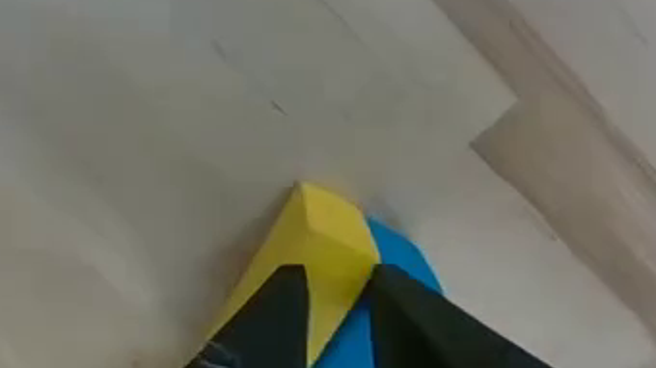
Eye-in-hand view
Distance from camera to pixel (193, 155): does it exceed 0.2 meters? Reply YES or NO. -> NO
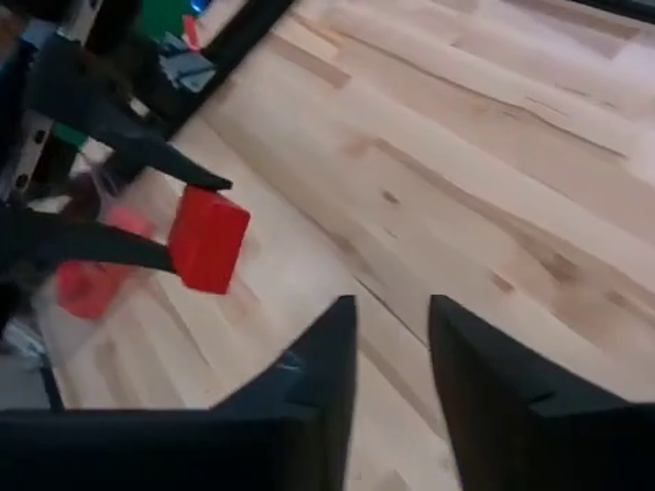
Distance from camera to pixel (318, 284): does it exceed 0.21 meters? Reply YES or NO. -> YES
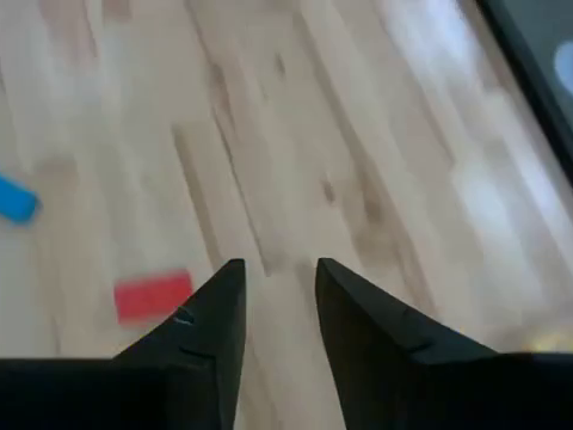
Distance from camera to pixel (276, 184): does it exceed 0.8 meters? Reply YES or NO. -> NO
